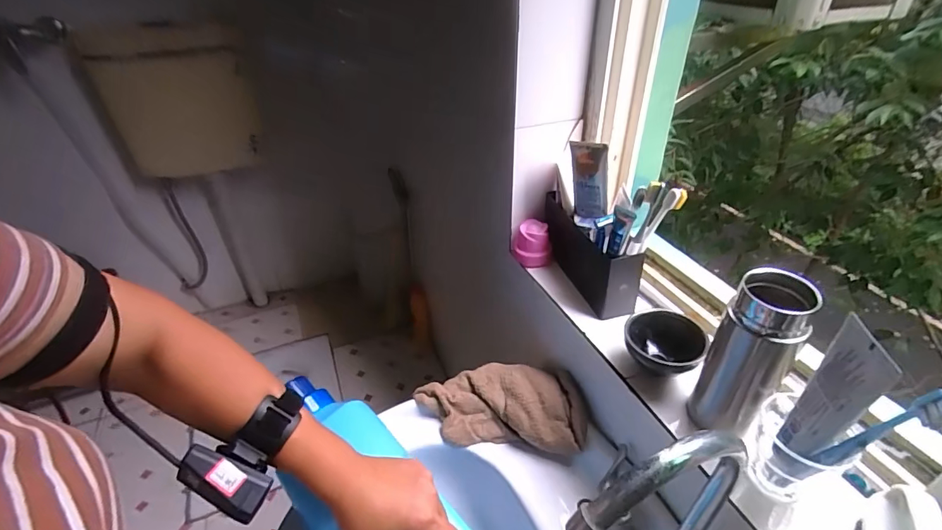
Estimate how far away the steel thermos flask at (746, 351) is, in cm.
42.5
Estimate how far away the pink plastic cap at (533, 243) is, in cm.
70.3
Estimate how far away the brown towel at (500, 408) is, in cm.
63.9
